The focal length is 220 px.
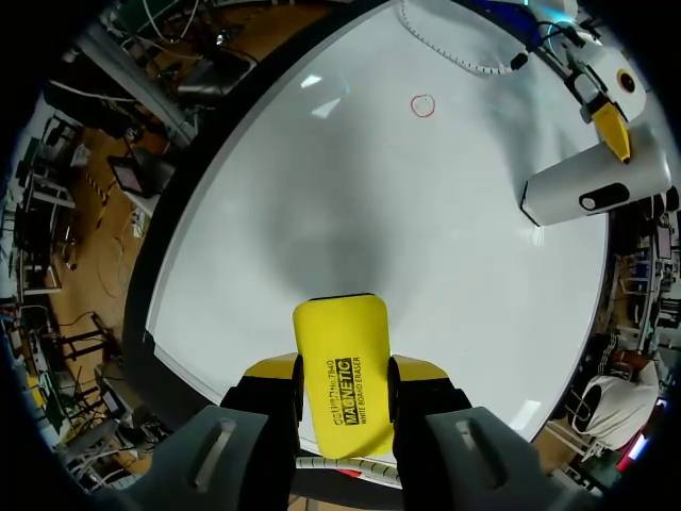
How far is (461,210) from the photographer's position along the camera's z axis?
185 mm

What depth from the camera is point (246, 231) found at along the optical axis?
0.587 feet

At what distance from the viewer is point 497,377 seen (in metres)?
0.184

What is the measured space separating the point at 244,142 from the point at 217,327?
17.8cm

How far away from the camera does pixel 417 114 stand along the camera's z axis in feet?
0.612

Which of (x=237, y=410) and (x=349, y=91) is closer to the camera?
(x=237, y=410)

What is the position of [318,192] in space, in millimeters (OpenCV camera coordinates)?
(-23, -57, 182)

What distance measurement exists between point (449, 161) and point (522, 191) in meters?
0.104

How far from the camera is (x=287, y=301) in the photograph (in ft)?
0.587

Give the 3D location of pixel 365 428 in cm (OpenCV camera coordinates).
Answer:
(1.0, 8.8, 9.4)

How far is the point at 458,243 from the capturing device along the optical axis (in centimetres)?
18.5

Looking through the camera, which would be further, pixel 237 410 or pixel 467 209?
pixel 467 209

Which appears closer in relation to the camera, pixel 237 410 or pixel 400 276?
pixel 237 410

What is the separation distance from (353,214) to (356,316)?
0.317 ft

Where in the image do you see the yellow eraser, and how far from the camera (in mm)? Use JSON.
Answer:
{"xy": [341, 329], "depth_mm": 110}

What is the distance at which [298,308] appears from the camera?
11.2cm

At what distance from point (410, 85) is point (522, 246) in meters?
0.216

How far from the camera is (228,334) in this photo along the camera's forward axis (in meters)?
0.177
